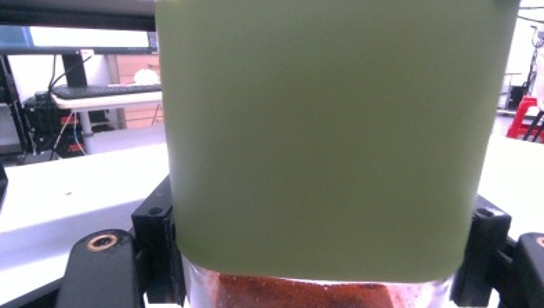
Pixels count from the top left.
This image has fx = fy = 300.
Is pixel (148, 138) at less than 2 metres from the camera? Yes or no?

yes

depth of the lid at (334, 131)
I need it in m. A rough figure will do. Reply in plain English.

That's 0.04 metres.

